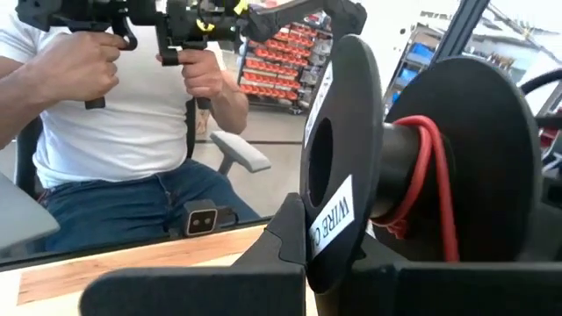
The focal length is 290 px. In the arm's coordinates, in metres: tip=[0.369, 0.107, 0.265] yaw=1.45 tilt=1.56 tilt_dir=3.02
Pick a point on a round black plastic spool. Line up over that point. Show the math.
Round black plastic spool: at (342, 147)
Going straight down, the gripper lands at: (306, 205)
Offset right in the picture ~ -0.005 m (as if seen from straight overhead; perspective puts the point's pixel right of the landing spot)
Offset up in the picture ~ -0.027 m (as if seen from straight overhead; perspective puts the point's pixel above the landing spot)
Picture right, in the arm's axes = (cos(yaw), sin(yaw)) = (cos(1.45), sin(1.45)) = (0.121, 0.993)
Picture up, in the arm's axes = (-sin(yaw), cos(yaw)) = (-0.993, 0.121)
Move = offset right * picture right + offset up * picture up = -0.005 * (0.121, 0.993) + (-0.027) * (-0.993, 0.121) = (0.026, -0.008) m
Target = tip + move = (0.369, 0.107) + (0.026, -0.008) = (0.395, 0.099) m
Distance to move = sqrt(0.026**2 + (-0.008)**2) = 0.027 m
Lined up to begin with (within 0.02 m)? 0.027 >= 0.02, so no
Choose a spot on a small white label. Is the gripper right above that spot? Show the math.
Small white label: at (336, 216)
Going straight down, the gripper lands at: (306, 205)
Offset right in the picture ~ -0.003 m
Offset up in the picture ~ -0.037 m
Picture right, in the arm's axes = (cos(yaw), sin(yaw)) = (cos(1.45), sin(1.45)) = (0.121, 0.993)
Picture up, in the arm's axes = (-sin(yaw), cos(yaw)) = (-0.993, 0.121)
Move = offset right * picture right + offset up * picture up = -0.003 * (0.121, 0.993) + (-0.037) * (-0.993, 0.121) = (0.036, -0.007) m
Target = tip + move = (0.369, 0.107) + (0.036, -0.007) = (0.405, 0.100) m
Distance to move = sqrt(0.036**2 + (-0.007)**2) = 0.037 m
Lined up (within 0.02 m)? 0.037 >= 0.02, so no
